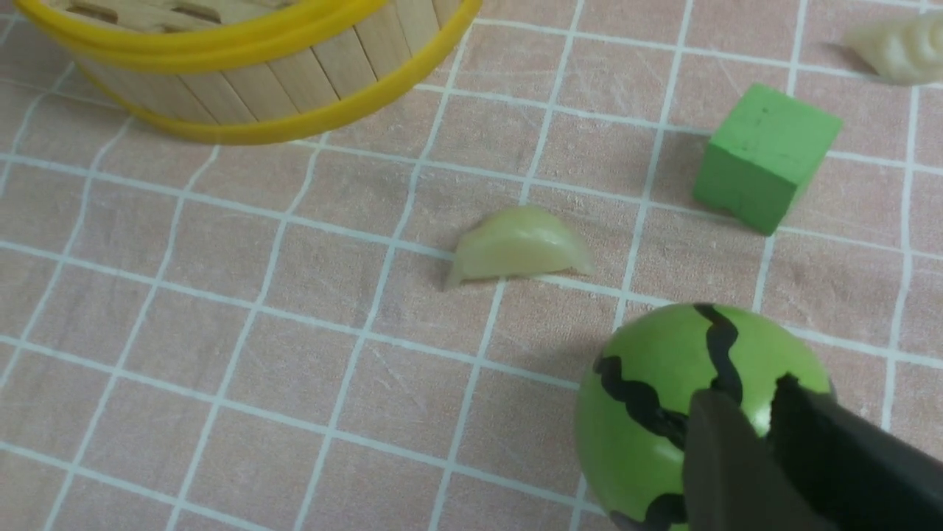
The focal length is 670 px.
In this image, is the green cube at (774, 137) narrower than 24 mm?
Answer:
No.
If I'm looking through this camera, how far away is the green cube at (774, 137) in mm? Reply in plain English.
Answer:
The green cube at (774, 137) sits 239 mm from the camera.
